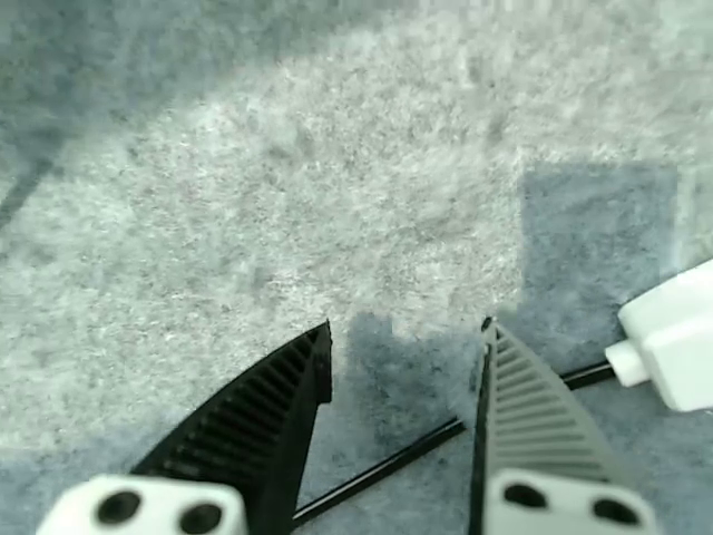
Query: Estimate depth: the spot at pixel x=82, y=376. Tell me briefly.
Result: Roughly 149 mm.
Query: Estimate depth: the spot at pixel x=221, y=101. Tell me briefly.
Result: Roughly 119 mm.
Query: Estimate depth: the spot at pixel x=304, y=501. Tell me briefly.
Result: Roughly 167 mm.
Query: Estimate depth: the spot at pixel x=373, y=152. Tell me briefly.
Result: Roughly 122 mm.
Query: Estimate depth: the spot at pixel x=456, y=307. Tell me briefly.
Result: Roughly 138 mm.
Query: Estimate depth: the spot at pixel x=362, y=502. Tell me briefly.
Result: Roughly 167 mm.
